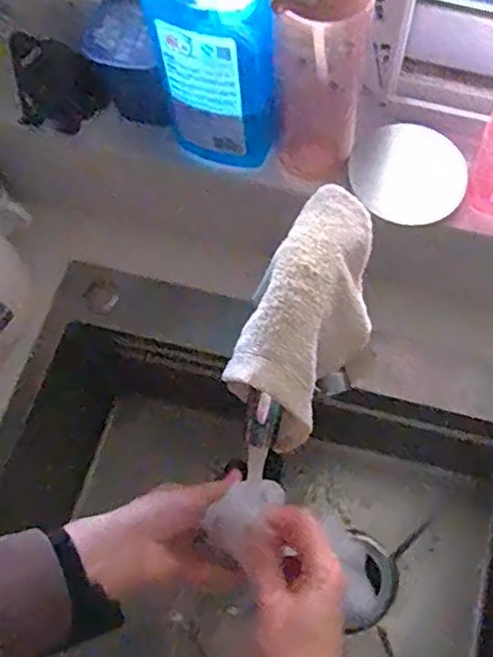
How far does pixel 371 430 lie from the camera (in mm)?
826

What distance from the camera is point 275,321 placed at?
35.9 centimetres

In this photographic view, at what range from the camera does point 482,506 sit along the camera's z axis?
77.5 centimetres

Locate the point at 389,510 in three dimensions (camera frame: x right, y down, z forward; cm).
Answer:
(18.9, 24.1, 81.7)

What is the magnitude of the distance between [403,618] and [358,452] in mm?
215

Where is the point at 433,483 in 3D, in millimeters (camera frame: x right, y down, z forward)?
(243, 202, 803)

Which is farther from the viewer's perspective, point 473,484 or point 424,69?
point 473,484

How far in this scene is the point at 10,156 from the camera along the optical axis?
0.71 meters

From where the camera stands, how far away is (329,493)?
2.729 ft

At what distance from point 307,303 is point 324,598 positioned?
8.44 inches

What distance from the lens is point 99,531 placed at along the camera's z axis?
46.0 cm

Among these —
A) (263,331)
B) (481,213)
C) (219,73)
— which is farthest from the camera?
(481,213)

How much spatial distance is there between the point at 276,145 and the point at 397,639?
0.61 meters

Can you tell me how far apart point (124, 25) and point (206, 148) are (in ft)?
0.41

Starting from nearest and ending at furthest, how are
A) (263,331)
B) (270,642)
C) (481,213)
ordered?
(263,331), (270,642), (481,213)

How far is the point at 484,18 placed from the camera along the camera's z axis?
1.959ft

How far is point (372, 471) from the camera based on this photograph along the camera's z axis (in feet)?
2.71

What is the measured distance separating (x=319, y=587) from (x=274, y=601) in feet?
0.11

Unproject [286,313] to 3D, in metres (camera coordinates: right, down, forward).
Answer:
(0.023, -0.008, 0.357)

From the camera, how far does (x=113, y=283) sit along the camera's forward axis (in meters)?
0.75

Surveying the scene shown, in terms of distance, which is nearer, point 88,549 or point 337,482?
point 88,549

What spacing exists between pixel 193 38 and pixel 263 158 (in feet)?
0.51

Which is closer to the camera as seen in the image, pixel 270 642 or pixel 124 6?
pixel 270 642
